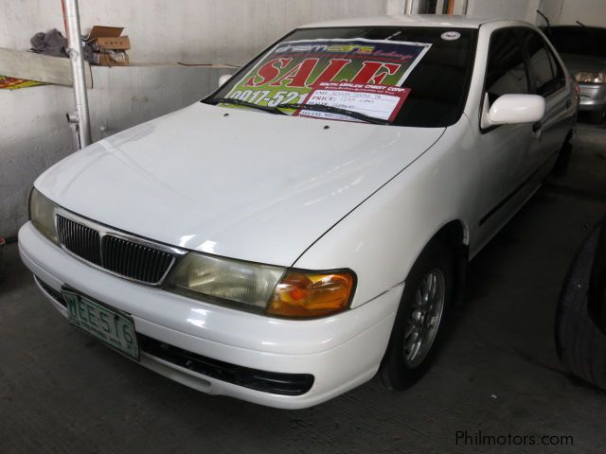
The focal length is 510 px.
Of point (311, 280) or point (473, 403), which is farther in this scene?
point (473, 403)

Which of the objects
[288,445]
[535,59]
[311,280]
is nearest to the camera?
[311,280]

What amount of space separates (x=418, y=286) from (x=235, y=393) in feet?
2.38

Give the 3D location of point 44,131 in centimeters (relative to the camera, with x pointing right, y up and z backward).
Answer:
(-164, 60, -325)

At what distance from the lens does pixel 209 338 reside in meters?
1.49

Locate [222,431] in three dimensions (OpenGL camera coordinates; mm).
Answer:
(-294, -745, -1858)

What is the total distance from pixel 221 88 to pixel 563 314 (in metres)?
2.07

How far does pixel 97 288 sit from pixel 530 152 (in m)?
2.45

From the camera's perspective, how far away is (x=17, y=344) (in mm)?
2318

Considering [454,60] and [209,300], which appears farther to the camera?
[454,60]

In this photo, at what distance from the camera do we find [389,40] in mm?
2582

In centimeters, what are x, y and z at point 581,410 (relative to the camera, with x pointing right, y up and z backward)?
(110, -72, -201)

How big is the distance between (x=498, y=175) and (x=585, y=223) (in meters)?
1.81

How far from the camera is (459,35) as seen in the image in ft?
8.27

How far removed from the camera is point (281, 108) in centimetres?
245

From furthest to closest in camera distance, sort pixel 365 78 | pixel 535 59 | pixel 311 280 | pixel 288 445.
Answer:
pixel 535 59 > pixel 365 78 > pixel 288 445 > pixel 311 280

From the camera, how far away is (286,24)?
16.5 feet

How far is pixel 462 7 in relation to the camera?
7.35 m

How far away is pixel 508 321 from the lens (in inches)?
102

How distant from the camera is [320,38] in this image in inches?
110

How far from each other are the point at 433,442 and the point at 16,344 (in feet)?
6.06

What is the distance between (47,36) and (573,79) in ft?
12.4

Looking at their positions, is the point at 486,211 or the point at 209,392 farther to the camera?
the point at 486,211
